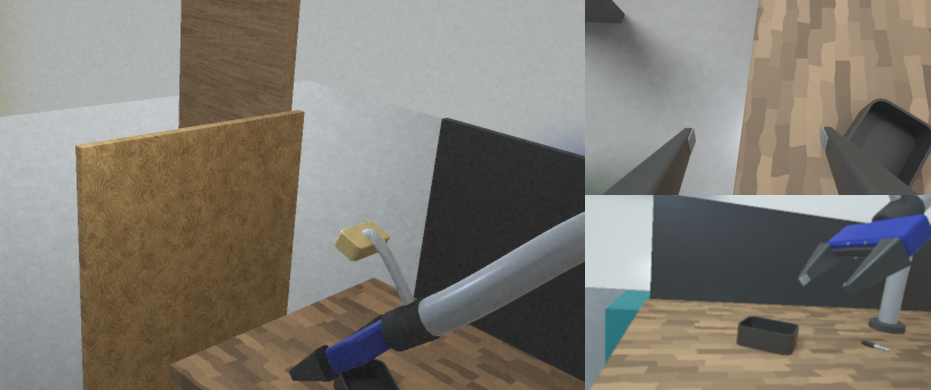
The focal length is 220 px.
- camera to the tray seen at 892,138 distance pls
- 28.9 centimetres
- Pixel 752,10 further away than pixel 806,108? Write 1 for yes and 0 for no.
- 1
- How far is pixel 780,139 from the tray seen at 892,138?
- 14.7 centimetres
